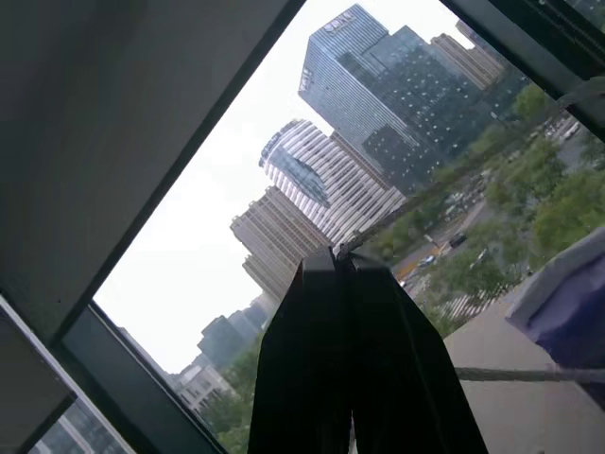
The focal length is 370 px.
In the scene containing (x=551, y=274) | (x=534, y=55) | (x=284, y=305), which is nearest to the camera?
(x=284, y=305)

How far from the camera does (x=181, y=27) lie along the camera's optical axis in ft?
2.874

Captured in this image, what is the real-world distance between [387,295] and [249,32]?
0.938 meters

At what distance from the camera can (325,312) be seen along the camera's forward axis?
2.73 inches

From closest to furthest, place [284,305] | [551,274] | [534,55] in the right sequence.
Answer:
[284,305], [551,274], [534,55]

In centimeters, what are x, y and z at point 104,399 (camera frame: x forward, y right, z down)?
(113.1, -60.7, 52.6)

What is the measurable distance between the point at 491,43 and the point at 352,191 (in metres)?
0.435

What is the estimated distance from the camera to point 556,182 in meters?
0.858

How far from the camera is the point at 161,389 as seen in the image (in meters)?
1.097

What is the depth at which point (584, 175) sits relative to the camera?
844mm

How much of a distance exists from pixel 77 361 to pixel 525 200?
134.1cm

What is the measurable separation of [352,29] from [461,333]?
0.715 meters

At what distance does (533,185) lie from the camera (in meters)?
0.871

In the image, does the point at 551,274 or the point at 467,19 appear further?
the point at 467,19

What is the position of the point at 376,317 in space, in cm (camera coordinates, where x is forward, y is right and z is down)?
(6.6, 1.3, 1.6)

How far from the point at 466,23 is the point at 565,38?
0.211 m

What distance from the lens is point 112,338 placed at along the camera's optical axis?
1.111 meters

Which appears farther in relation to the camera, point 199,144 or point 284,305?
point 199,144

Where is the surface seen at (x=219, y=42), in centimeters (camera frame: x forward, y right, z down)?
(87.7, -19.6, -44.0)

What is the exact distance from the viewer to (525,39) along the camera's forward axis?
2.374 feet

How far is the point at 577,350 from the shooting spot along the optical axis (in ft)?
0.881
